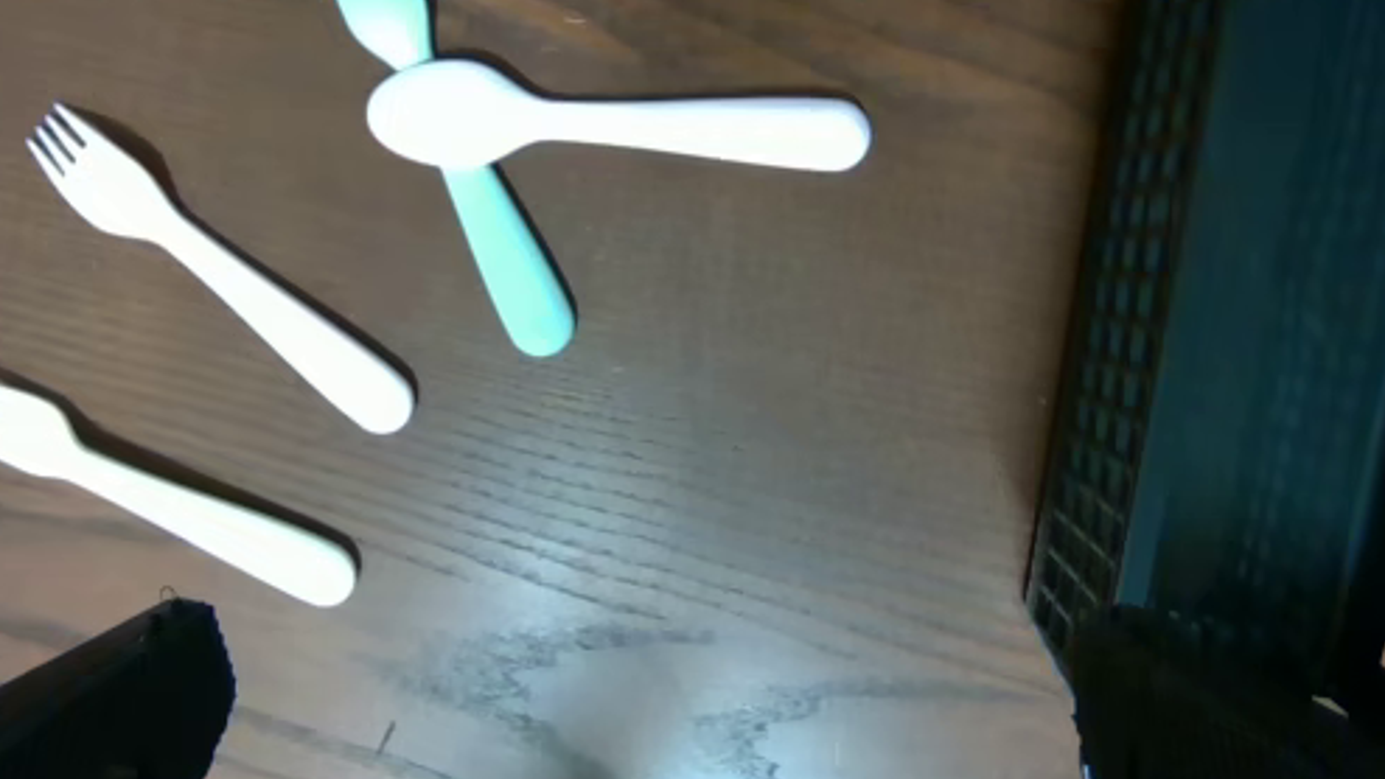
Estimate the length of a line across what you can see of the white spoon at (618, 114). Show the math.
Real size ≈ 15.8 cm
Edges: (368, 114), (864, 114)
Apparent size = 864 − 368 = 496 px
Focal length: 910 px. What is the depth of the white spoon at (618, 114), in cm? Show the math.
Distance from the camera = focal length × real size ÷ apparent size = 910 × 15.8 ÷ 496 = 29.0 cm
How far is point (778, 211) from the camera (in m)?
0.294
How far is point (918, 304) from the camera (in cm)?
29.4
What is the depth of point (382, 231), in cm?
30.2
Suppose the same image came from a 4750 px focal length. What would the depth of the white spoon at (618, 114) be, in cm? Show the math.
Distance from the camera = focal length × real size ÷ apparent size = 4750 × 15.8 ÷ 496 = 151.3 cm
